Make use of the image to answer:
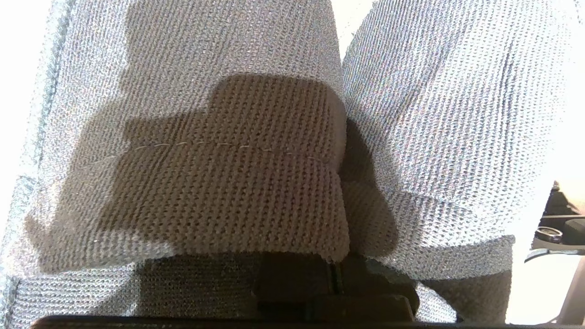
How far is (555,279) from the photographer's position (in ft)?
0.933

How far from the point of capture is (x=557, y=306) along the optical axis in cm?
29.6

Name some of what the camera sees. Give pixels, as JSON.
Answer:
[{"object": "slippers", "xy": [229, 173]}]
